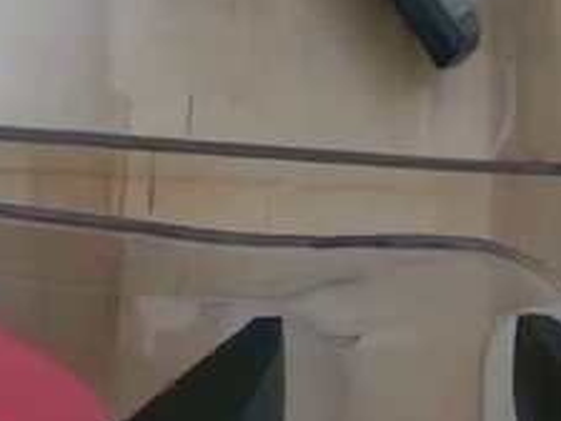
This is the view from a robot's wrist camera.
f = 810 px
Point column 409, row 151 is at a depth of 0.241 metres.
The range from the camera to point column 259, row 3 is 0.234 metres.
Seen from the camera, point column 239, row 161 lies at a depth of 0.228 metres.
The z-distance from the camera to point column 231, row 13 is 0.232 metres.
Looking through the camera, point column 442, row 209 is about 0.242 metres away.
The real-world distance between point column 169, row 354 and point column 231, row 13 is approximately 0.096 metres.
